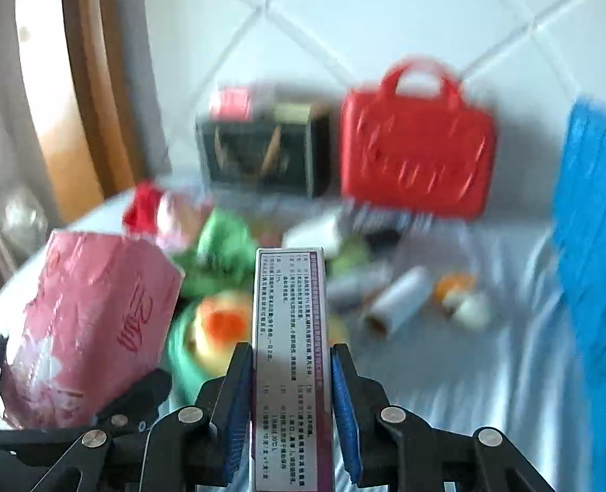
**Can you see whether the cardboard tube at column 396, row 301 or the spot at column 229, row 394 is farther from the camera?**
The cardboard tube at column 396, row 301.

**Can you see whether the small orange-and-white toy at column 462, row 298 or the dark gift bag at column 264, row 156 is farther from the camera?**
The dark gift bag.

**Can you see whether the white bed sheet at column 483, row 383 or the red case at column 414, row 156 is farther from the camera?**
The red case.

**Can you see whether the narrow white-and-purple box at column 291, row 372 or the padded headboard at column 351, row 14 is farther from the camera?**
The padded headboard.

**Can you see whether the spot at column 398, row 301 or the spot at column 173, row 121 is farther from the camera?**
The spot at column 173, row 121.

